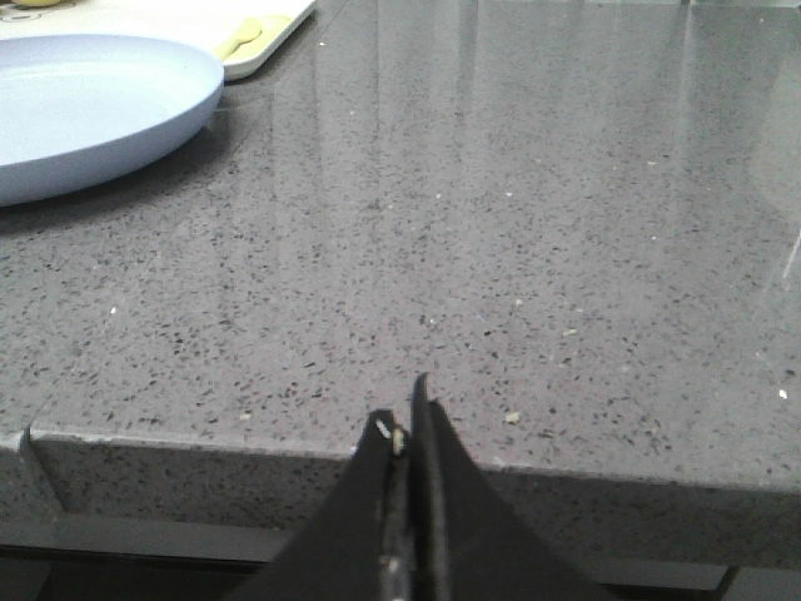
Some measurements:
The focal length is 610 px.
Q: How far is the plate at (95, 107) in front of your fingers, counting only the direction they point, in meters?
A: The plate at (95, 107) is 0.302 m ahead.
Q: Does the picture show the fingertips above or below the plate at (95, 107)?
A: In the picture, the fingertips are below the plate at (95, 107).
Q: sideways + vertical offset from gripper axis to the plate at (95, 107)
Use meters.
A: It's 0.192 m to the left and 0.039 m up in the gripper's frame.
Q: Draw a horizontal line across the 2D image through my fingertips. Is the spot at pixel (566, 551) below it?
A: Yes.
